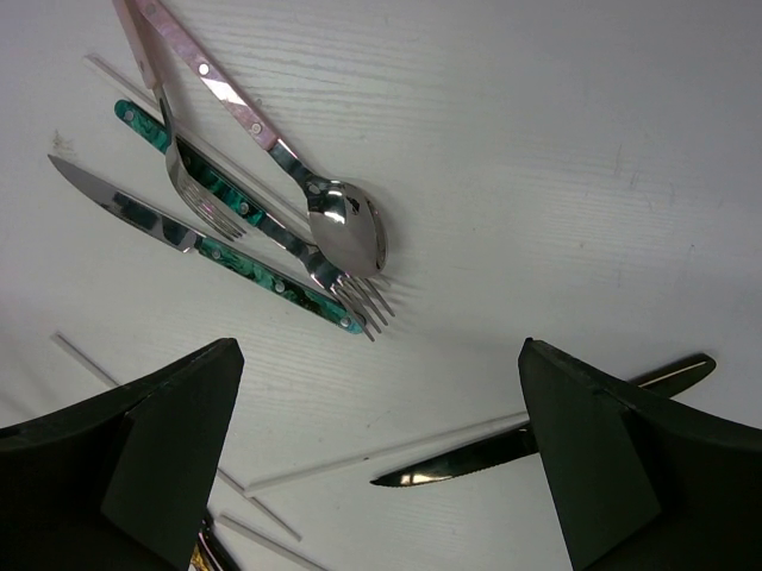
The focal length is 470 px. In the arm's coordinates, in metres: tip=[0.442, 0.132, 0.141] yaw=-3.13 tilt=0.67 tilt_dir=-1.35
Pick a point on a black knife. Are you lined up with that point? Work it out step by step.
Black knife: pixel (668, 381)
Where the gripper would land if lowered vertically: (419, 274)
Error right in the picture ≈ 0.141 m
Error up in the picture ≈ -0.059 m
Picture right, in the arm's axes = (cos(yaw), sin(yaw)) = (cos(-3.13), sin(-3.13)) = (-1.000, -0.012)
Picture up, in the arm's axes = (-sin(yaw), cos(yaw)) = (0.012, -1.000)
Move = error right * picture right + error up * picture up = 0.141 * (-1.000, -0.012) + (-0.059) * (0.012, -1.000) = (-0.142, 0.057) m
Goal = tip + move = (0.442, 0.132) + (-0.142, 0.057) = (0.300, 0.189) m
Distance to move = sqrt((-0.142)^2 + 0.057^2) = 0.153 m
Lined up (within 0.02 m)? 0.153 >= 0.02, so no
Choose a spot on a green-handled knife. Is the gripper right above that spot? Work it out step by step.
Green-handled knife: pixel (125, 207)
Where the gripper would land if lowered vertically: (419, 274)
Error right in the picture ≈ -0.191 m
Error up in the picture ≈ 0.040 m
Picture right, in the arm's axes = (cos(yaw), sin(yaw)) = (cos(-3.13), sin(-3.13)) = (-1.000, -0.012)
Picture up, in the arm's axes = (-sin(yaw), cos(yaw)) = (0.012, -1.000)
Move = error right * picture right + error up * picture up = -0.191 * (-1.000, -0.012) + 0.040 * (0.012, -1.000) = (0.191, -0.038) m
Goal = tip + move = (0.442, 0.132) + (0.191, -0.038) = (0.633, 0.094) m
Distance to move = sqrt(0.191^2 + (-0.038)^2) = 0.195 m
Lined up (within 0.02 m)? 0.195 >= 0.02, so no
